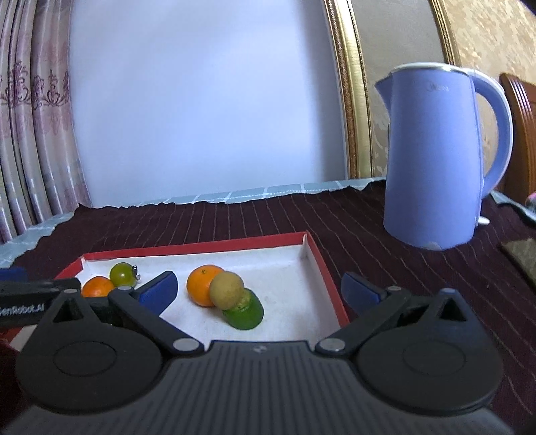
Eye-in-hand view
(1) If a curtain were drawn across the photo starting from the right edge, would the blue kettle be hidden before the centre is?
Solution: yes
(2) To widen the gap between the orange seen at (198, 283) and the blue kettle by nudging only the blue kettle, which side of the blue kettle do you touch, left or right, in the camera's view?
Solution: left
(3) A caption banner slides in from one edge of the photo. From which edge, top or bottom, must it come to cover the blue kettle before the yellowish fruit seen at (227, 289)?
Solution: top
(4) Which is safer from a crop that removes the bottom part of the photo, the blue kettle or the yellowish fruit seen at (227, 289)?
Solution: the blue kettle
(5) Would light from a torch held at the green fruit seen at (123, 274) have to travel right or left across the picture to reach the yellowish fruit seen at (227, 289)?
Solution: right
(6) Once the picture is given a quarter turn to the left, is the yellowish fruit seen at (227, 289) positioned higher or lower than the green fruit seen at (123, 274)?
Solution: higher
